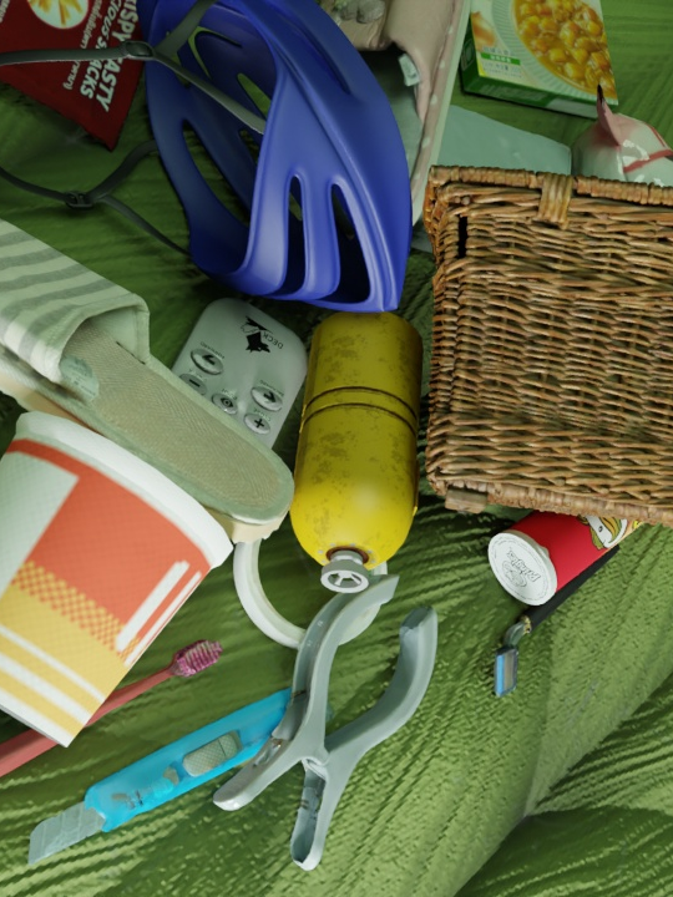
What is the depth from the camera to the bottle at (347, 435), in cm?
65.9
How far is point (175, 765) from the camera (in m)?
0.605
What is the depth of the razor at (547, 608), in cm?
74.6
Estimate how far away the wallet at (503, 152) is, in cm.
78.4
